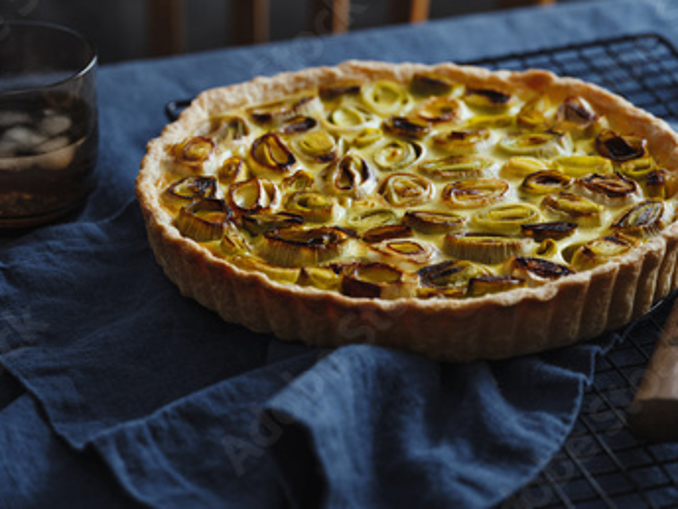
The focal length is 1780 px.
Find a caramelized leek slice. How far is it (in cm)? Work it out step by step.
Position in the image: (304, 245)
Endpoints: (263, 249), (349, 237)
Span in the image = √((349 - 263)² + (249 - 237)²) = 87 px
Actual span ≈ 3.7 cm
Depth = focal length × actual span / span in the image = 1780 × 3.7 / 87 = 75.7 cm
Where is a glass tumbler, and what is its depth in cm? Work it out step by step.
Position in the image: (10, 123)
Endpoints: (8, 22), (14, 227)
Span in the image = √((14 - 8)² + (227 - 22)²) = 205 px
Actual span ≈ 9.5 cm
Depth = focal length × actual span / span in the image = 1780 × 9.5 / 205 = 82.5 cm
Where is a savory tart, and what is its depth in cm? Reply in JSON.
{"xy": [420, 208], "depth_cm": 79.3}
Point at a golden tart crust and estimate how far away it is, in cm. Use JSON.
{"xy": [432, 314], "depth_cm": 71.6}
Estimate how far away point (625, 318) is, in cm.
75.2
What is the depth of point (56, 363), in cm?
73.9
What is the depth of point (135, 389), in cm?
73.2
